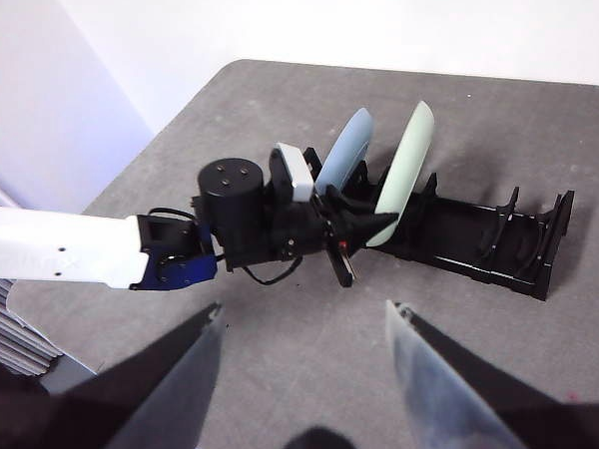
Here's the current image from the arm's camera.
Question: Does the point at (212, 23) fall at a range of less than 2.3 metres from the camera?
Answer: Yes

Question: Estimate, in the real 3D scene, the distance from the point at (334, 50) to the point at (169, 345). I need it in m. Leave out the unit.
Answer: 0.985

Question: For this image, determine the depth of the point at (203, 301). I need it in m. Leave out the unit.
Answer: 0.721

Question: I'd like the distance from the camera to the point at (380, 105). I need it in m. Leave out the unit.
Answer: 0.886

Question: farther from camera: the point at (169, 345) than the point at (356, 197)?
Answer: No

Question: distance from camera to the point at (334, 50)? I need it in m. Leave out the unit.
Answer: 0.989

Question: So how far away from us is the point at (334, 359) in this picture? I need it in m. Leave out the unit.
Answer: 0.592

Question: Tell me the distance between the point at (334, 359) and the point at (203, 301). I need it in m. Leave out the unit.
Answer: 0.244

